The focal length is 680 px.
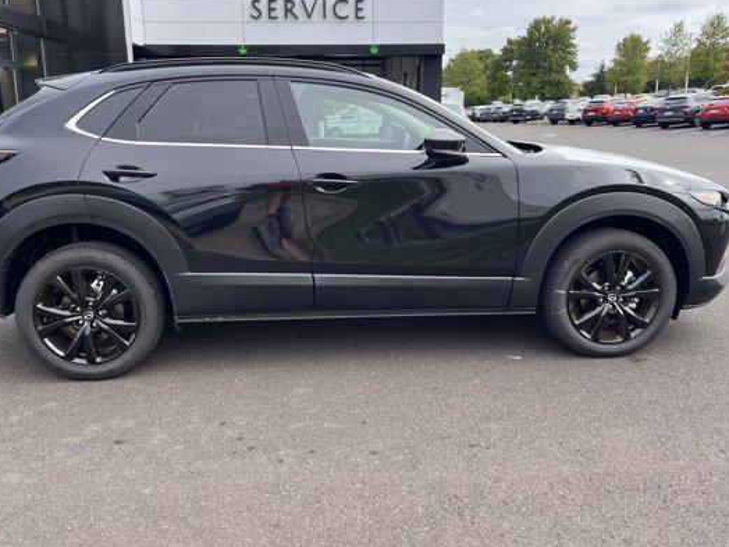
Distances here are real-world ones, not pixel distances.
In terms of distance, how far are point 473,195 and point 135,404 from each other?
213 centimetres

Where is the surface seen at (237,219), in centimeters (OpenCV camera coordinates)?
(-69, -29, 366)

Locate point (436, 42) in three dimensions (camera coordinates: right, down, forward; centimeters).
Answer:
(228, -734, 2138)

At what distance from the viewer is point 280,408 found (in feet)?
11.3

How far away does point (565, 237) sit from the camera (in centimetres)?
394

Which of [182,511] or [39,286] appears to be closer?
[182,511]

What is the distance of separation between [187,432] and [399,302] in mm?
1376

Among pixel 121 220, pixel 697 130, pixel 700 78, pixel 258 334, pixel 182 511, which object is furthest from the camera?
pixel 700 78

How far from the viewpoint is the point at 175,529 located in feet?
8.13

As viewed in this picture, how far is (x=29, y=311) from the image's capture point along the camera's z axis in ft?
12.0

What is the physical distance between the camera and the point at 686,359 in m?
4.04

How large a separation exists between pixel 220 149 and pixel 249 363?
127cm

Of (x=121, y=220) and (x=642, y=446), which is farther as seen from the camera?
(x=121, y=220)

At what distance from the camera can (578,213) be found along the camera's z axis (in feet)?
12.7

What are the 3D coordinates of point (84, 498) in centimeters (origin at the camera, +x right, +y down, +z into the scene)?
(-110, 89, 266)

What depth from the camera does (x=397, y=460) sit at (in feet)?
9.65

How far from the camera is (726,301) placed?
16.9 ft

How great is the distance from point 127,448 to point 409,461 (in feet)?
4.15

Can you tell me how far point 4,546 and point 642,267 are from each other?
137 inches

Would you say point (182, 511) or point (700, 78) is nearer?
point (182, 511)

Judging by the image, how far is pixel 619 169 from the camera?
3944mm

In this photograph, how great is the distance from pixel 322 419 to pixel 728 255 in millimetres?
5062

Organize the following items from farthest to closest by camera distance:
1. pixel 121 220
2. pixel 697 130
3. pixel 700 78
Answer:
1. pixel 700 78
2. pixel 697 130
3. pixel 121 220
